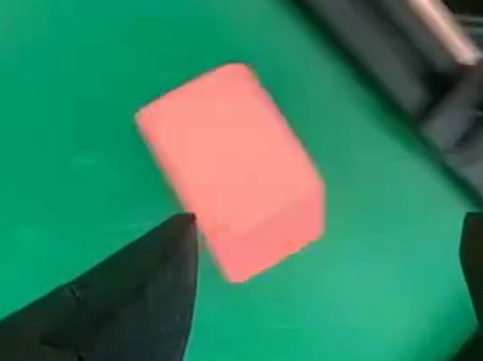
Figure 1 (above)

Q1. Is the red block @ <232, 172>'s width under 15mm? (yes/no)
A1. no

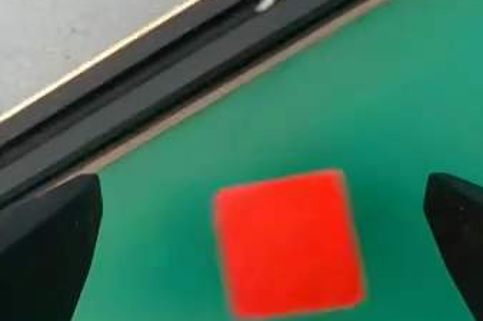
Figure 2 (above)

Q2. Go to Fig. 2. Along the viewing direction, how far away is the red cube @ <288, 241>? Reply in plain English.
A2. The depth is 104mm.

